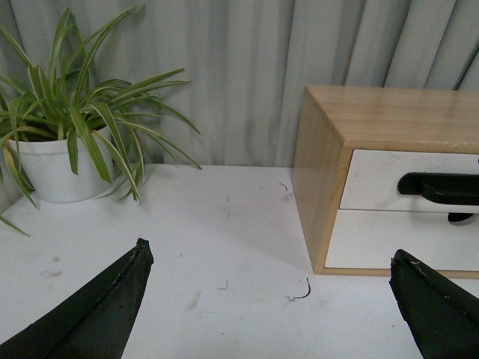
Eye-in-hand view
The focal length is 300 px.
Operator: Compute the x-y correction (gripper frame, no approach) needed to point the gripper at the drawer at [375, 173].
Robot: 14.5cm to the right, then 8.9cm down
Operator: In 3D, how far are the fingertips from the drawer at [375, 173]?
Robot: 27.7cm
